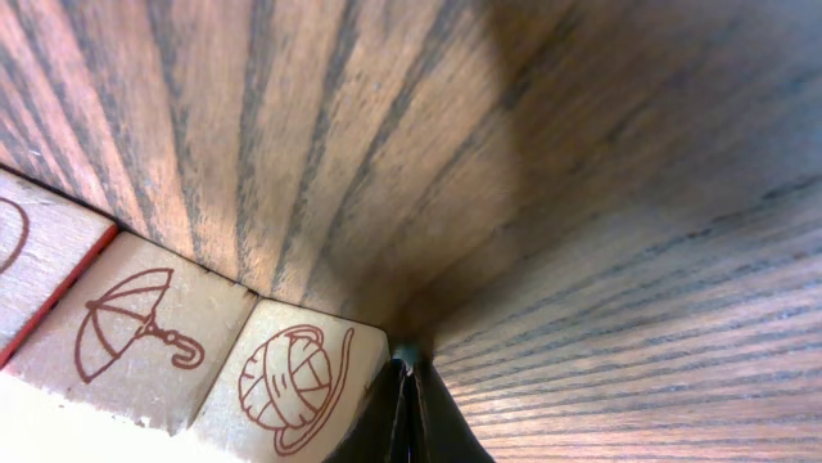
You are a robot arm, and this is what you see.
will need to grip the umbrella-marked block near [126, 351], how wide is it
1 in
